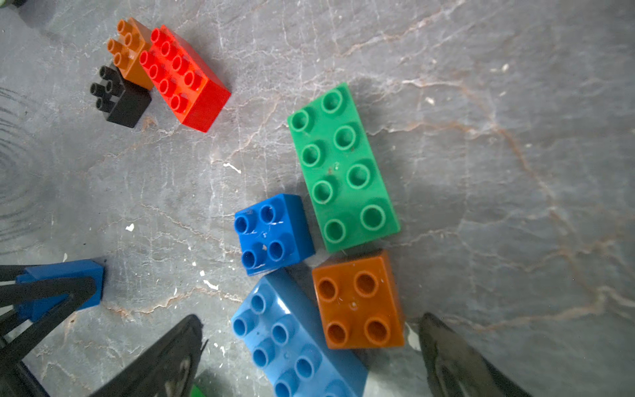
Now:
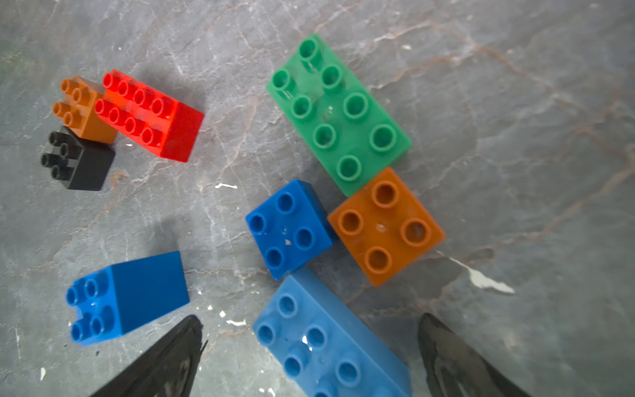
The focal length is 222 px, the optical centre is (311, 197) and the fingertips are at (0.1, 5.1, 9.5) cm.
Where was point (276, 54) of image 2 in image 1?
[309, 59]
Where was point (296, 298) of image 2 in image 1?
[266, 298]
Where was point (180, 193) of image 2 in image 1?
[194, 158]
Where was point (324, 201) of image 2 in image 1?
[309, 215]
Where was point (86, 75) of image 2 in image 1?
[143, 16]
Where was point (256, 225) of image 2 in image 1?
[240, 226]
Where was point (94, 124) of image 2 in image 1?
[137, 70]
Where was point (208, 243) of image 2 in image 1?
[205, 211]
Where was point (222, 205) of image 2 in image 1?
[224, 183]
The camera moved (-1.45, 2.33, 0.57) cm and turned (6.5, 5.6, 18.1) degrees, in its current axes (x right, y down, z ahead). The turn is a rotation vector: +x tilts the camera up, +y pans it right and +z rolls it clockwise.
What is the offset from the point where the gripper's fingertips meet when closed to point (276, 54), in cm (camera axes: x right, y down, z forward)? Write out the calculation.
Same point in image 1: (309, 59)
Lens distortion: small
With the camera's turn undone = (309, 59) rotated by (-6.5, -5.6, -18.1) degrees = (251, 100)
Shift in y = 100 − 54 = 46 px
Pixels from centre = 100 − 197 = -97 px
Depth = (focal length × move down − pixels from centre × move ahead) ÷ shift = (222 × 2.33 − (-97) × 0.57) ÷ 46 = (517.26 − (-55.29)) ÷ 46 = 572.55 ÷ 46 = 12.4 cm
Right of the camera ≈ -1.9 cm
Down from the camera ≈ -7.5 cm
Offset = (right, down, depth) − fingertips = (-1.9, -7.5, 12.4) − (0.1, 5.1, 9.5) = (-2.0, -12.6, 2.9) cm
Between the fingers? no
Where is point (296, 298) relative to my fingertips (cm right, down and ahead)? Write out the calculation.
Same point in image 1: (266, 298)
Lens distortion: small
With the camera's turn undone = (266, 298) rotated by (-6.5, -5.6, -18.1) degrees = (281, 346)
Shift in y = 346 − 298 = 48 px
Pixels from centre = 346 − 197 = 149 px
Depth = (focal length × move down − pixels from centre × move ahead) ÷ shift = (222 × 2.33 − 149 × 0.57) ÷ 48 = (517.26 − 84.93) ÷ 48 = 432.33 ÷ 48 = 9.0 cm
Right of the camera ≈ -0.6 cm
Down from the camera ≈ 3.8 cm
Offset = (right, down, depth) − fingertips = (-0.6, 3.8, 9.0) − (0.1, 5.1, 9.5) = (-0.7, -1.3, -0.5) cm
Between the fingers? maybe
